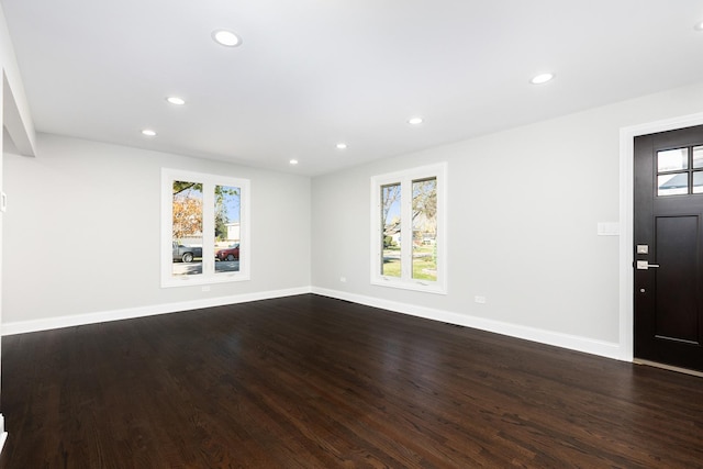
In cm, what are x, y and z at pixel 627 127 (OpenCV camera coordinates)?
(279, -108, 341)

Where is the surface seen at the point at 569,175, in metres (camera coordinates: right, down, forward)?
(2.46, -0.67, 3.81)

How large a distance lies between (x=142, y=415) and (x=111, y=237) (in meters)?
3.61

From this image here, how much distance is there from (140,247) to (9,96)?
120 inches

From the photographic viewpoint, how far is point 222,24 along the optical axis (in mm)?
2227

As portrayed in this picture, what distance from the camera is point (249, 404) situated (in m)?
2.54

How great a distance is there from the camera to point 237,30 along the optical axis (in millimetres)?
2283

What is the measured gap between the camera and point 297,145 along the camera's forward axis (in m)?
5.08

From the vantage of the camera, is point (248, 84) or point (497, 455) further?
point (248, 84)

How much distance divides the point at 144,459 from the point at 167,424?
36 cm

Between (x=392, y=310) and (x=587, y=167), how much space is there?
3.43 meters

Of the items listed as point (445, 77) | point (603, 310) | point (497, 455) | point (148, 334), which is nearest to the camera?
point (497, 455)

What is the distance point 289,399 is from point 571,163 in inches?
150

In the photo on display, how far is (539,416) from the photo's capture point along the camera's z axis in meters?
2.36

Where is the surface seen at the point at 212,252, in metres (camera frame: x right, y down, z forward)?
(-2.52, 0.32, 6.13)

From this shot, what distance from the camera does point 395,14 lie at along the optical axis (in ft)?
6.98

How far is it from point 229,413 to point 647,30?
392 centimetres

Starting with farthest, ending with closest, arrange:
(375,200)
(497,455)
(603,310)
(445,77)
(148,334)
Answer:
(375,200)
(148,334)
(603,310)
(445,77)
(497,455)

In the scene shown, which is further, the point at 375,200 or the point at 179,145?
the point at 375,200

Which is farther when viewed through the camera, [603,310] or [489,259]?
[489,259]

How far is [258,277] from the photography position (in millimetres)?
6715

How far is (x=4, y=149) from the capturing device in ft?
14.1

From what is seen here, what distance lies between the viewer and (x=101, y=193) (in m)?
4.98
